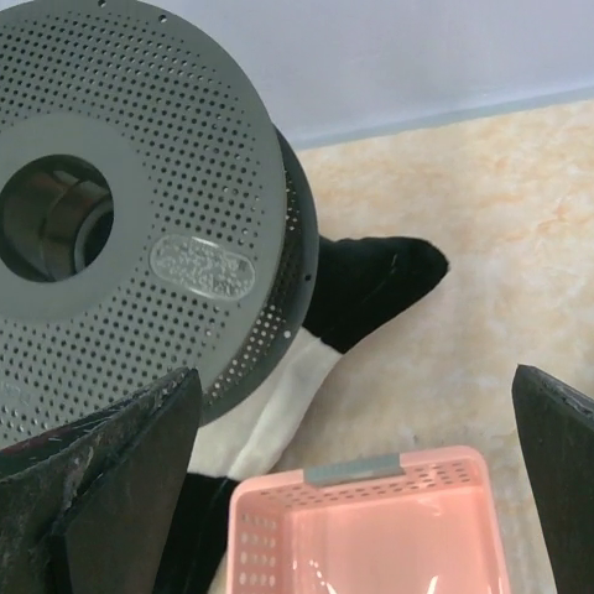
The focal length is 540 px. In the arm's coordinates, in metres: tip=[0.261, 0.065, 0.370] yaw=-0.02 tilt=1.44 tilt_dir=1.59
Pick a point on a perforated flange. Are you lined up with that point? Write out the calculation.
Perforated flange: pixel (0, 352)
Where the gripper would land if lowered vertically: (489, 549)
Offset right in the picture ≈ -0.156 m
Offset up in the picture ≈ 0.036 m
Picture right, in the arm's axes = (cos(yaw), sin(yaw)) = (cos(-0.02), sin(-0.02)) = (1.000, -0.020)
Picture up, in the arm's axes = (-sin(yaw), cos(yaw)) = (0.020, 1.000)
Move = offset right × picture right + offset up × picture up = -0.156 × (1.000, -0.020) + 0.036 × (0.020, 1.000) = (-0.155, 0.039) m
New position = tip + move = (0.261, 0.065) + (-0.155, 0.039) = (0.106, 0.104) m
Length of the move = √((-0.155)² + 0.039²) = 0.160 m
Lined up (within 0.02 m)? 0.160 ≥ 0.02, so no
